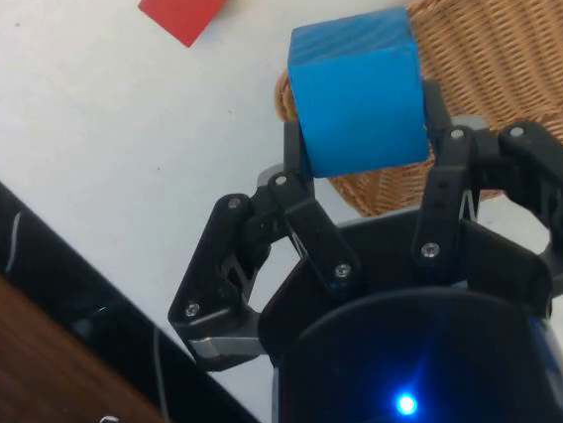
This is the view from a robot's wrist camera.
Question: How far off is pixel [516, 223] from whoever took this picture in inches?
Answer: 23.6 in

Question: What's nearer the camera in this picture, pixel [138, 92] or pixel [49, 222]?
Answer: pixel [138, 92]

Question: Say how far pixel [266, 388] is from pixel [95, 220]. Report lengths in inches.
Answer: 14.1 in

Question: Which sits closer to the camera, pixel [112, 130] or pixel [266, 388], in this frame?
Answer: pixel [112, 130]

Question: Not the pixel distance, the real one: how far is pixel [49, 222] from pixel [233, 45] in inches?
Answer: 13.5 in

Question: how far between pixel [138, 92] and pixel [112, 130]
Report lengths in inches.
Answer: 2.3 in

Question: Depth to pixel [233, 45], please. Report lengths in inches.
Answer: 20.7 in

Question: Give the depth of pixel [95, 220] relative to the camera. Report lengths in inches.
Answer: 27.7 in

